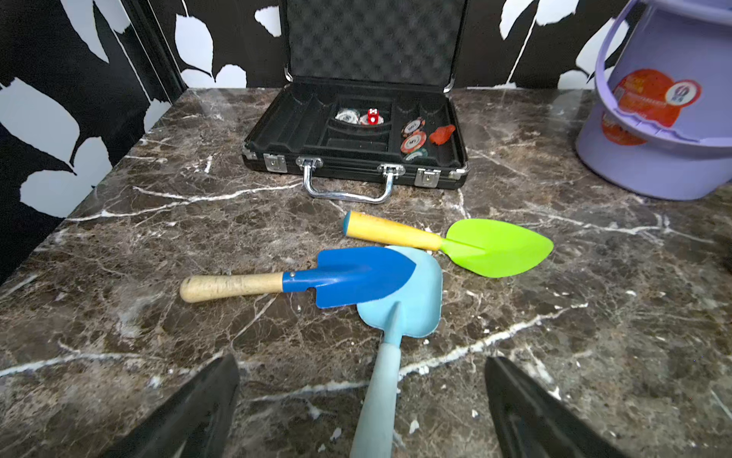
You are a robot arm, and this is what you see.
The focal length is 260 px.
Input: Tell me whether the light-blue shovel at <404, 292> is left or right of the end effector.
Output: right
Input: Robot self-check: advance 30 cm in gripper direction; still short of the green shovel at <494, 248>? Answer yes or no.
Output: no
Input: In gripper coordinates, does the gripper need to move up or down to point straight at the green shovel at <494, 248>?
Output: down
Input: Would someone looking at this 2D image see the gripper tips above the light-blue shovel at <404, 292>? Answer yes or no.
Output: no
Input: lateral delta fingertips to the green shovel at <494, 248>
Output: 14.6 cm right
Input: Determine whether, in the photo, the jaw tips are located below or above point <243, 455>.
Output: above
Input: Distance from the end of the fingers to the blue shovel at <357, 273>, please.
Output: about 14.4 cm
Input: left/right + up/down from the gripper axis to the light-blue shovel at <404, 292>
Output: 4.0 cm right, then 6.8 cm down
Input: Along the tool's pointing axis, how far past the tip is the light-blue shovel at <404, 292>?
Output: about 11.5 cm
